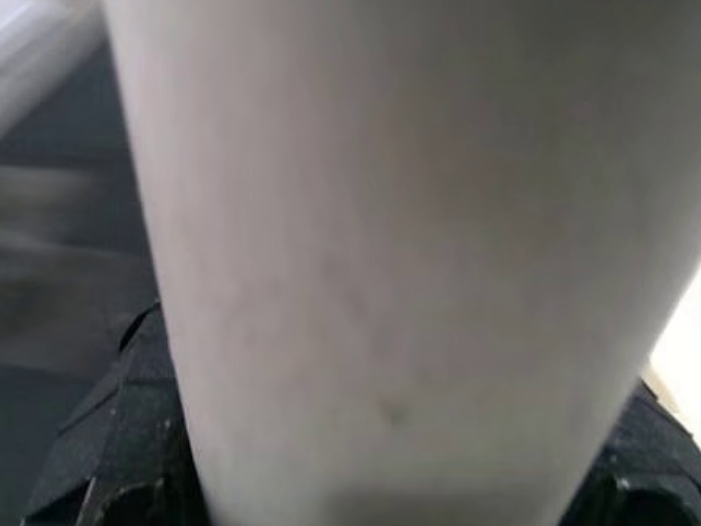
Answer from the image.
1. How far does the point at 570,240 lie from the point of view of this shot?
roughly 0.051 m
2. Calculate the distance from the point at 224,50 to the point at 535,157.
roughly 0.024 m
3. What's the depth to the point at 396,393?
roughly 0.055 m
